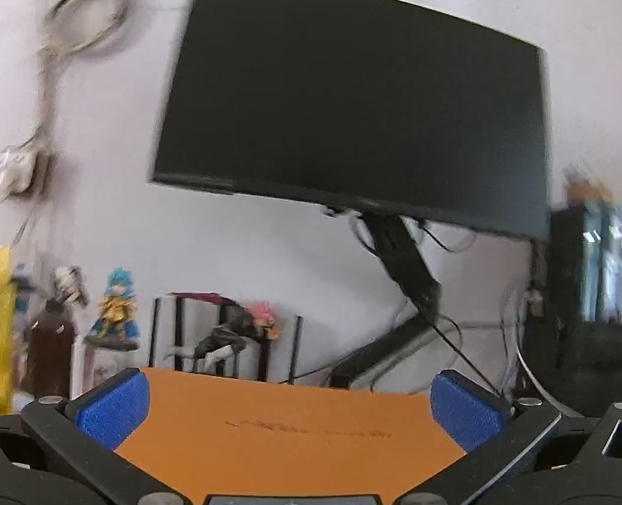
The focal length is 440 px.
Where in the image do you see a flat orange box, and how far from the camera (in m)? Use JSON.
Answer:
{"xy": [283, 434], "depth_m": 0.273}

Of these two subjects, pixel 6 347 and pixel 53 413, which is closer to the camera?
pixel 53 413

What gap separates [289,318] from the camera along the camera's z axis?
2.641 ft

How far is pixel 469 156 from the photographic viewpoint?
602 mm

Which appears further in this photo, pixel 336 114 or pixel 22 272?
pixel 22 272

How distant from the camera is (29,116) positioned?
777 millimetres

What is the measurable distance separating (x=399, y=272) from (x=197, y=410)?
508mm

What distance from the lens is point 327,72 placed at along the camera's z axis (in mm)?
580

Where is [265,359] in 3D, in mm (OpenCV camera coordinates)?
(-83, 196, 790)

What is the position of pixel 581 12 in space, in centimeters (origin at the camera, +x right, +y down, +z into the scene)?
(76.3, -67.9, 93.5)

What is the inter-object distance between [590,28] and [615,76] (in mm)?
153

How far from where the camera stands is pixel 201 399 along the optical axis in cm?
32.9

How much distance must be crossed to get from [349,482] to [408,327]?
608 mm

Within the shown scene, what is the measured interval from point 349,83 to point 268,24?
0.480 ft

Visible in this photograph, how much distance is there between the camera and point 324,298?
32.08 inches

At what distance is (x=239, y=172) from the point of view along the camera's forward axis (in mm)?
559

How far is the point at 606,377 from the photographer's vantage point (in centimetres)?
66.8

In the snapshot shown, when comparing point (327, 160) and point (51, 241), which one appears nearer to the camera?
point (327, 160)
